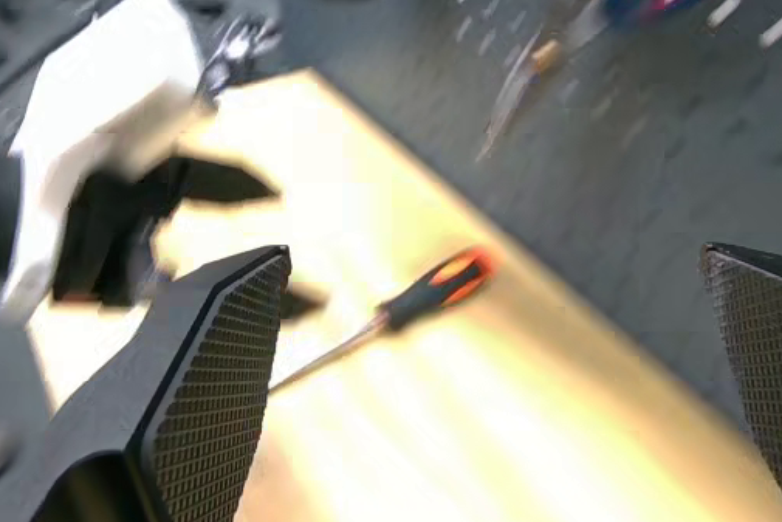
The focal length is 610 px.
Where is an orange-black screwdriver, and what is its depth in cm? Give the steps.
Position in the image: (460, 276)
Edges: (296, 370), (489, 260)
Span in the image = √((489 - 296)² + (370 - 260)²) = 222 px
Actual span ≈ 14.0 cm
Depth = focal length × actual span / span in the image = 610 × 14.0 / 222 = 38.5 cm
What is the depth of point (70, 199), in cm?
19.0
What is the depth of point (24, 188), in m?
0.19
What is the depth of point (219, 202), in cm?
28.7
